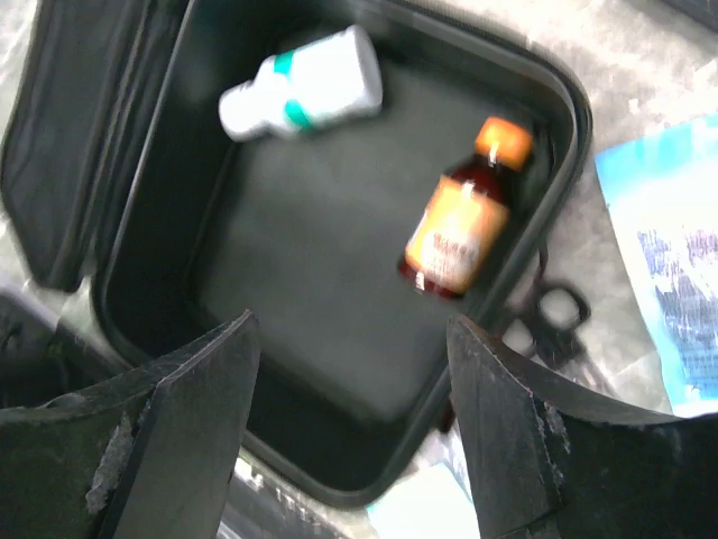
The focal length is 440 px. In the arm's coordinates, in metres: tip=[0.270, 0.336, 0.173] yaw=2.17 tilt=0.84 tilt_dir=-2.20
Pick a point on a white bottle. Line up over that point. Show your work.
White bottle: at (322, 83)
Where the gripper would land: (427, 282)
Error right in the picture ≈ -0.062 m
Error up in the picture ≈ 0.114 m
Picture right, in the arm's axes = (cos(yaw), sin(yaw)) = (cos(2.17), sin(2.17)) = (-0.564, 0.826)
Picture up, in the arm's axes = (-sin(yaw), cos(yaw)) = (-0.826, -0.564)
Move = error right * picture right + error up * picture up = -0.062 * (-0.564, 0.826) + 0.114 * (-0.826, -0.564) = (-0.059, -0.116) m
New position = tip + move = (0.270, 0.336) + (-0.059, -0.116) = (0.211, 0.220) m
Length of the move = sqrt((-0.059)^2 + (-0.116)^2) = 0.130 m
Lined up already (within 0.02 m)? 0.130 >= 0.02, so no
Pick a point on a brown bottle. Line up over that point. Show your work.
Brown bottle: at (465, 218)
Where the gripper would land: (427, 282)
Error right in the picture ≈ 0.021 m
Error up in the picture ≈ 0.036 m
Picture right, in the arm's axes = (cos(yaw), sin(yaw)) = (cos(2.17), sin(2.17)) = (-0.564, 0.826)
Picture up, in the arm's axes = (-sin(yaw), cos(yaw)) = (-0.826, -0.564)
Move = error right * picture right + error up * picture up = 0.021 * (-0.564, 0.826) + 0.036 * (-0.826, -0.564) = (-0.042, -0.003) m
New position = tip + move = (0.270, 0.336) + (-0.042, -0.003) = (0.228, 0.333) m
Length of the move = sqrt((-0.042)^2 + (-0.003)^2) = 0.042 m
Lined up already (within 0.02 m)? 0.042 >= 0.02, so no
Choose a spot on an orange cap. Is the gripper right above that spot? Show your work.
Orange cap: at (502, 139)
Where the gripper would land: (427, 282)
Error right in the picture ≈ 0.037 m
Error up in the picture ≈ 0.078 m
Picture right, in the arm's axes = (cos(yaw), sin(yaw)) = (cos(2.17), sin(2.17)) = (-0.564, 0.826)
Picture up, in the arm's axes = (-sin(yaw), cos(yaw)) = (-0.826, -0.564)
Move = error right * picture right + error up * picture up = 0.037 * (-0.564, 0.826) + 0.078 * (-0.826, -0.564) = (-0.085, -0.013) m
New position = tip + move = (0.270, 0.336) + (-0.085, -0.013) = (0.185, 0.323) m
Length of the move = sqrt((-0.085)^2 + (-0.013)^2) = 0.086 m
Lined up (within 0.02 m)? 0.086 >= 0.02, so no
